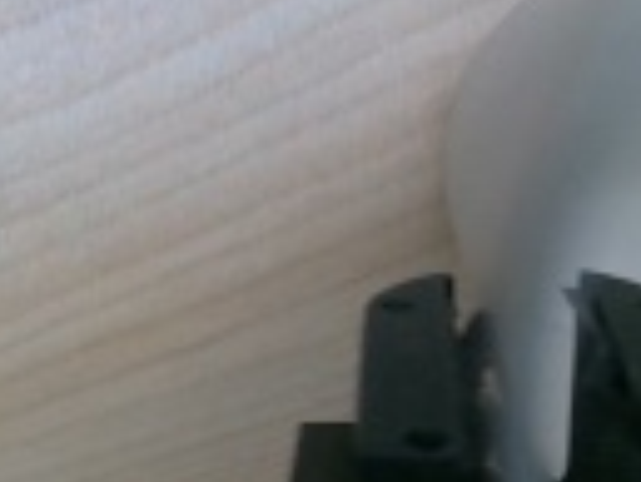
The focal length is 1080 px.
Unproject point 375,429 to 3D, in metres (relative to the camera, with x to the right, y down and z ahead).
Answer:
(0.004, 0.015, 0.083)

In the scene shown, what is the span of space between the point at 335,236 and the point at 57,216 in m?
0.05

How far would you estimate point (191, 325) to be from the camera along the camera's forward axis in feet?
0.61

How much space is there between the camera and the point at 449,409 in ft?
0.28

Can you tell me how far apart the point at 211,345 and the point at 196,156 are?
0.03m

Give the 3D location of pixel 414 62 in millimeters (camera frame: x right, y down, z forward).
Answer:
(16, -29, 180)

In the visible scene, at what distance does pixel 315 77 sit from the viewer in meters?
0.18

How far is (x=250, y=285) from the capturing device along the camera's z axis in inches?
7.25

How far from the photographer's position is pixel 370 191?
0.597 ft

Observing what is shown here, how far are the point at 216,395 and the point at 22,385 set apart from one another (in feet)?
0.11

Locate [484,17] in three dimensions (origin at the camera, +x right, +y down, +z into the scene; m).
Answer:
(0.027, -0.037, 0.179)

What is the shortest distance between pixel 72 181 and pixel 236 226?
0.03 m

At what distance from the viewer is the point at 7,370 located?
187 millimetres

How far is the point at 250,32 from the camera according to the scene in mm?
180

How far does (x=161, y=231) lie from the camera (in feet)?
0.60

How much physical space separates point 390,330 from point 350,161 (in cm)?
8.2

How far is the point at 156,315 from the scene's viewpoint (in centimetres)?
18.5
